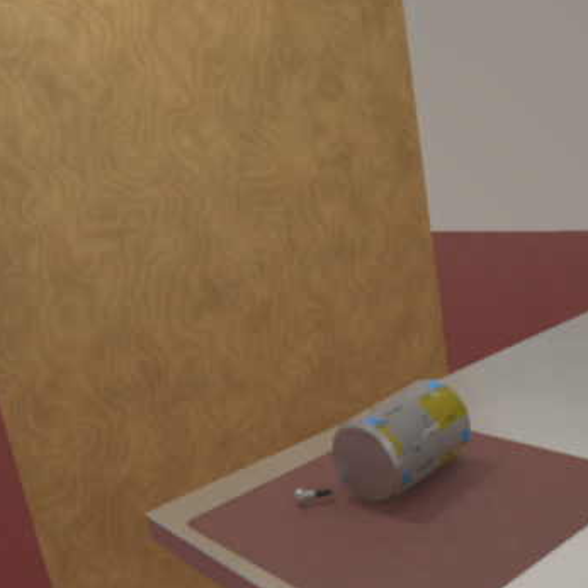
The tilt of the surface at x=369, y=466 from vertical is 0 deg.
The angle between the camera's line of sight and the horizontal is 11 deg.
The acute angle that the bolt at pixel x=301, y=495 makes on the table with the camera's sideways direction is 4 deg.
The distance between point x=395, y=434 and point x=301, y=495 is 10.0 cm.
